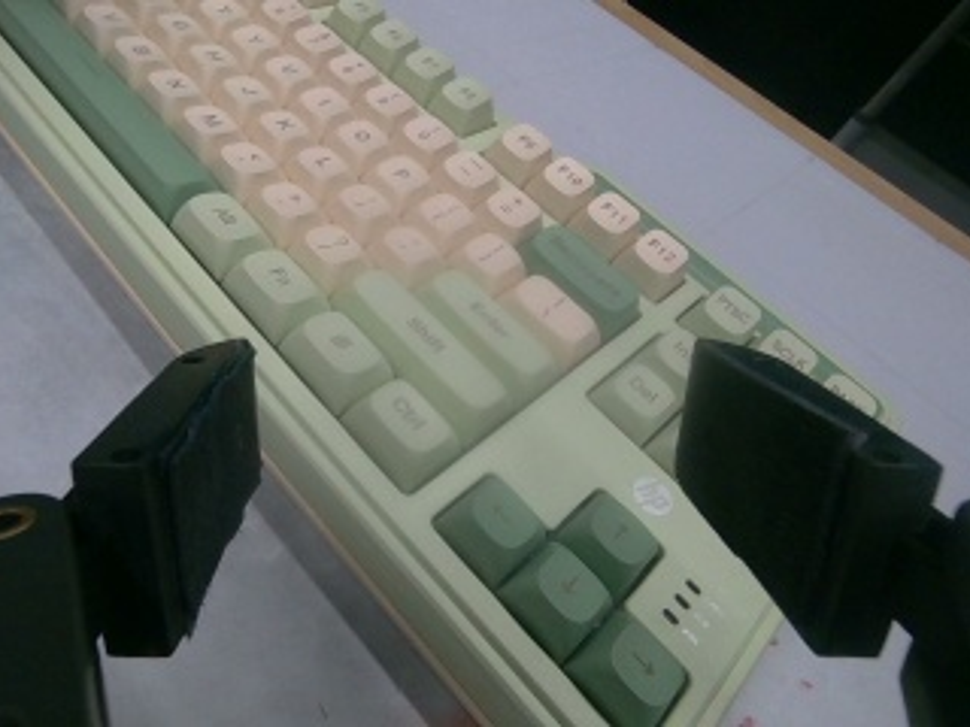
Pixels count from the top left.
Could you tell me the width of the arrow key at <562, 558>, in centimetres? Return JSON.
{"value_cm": 1.7}
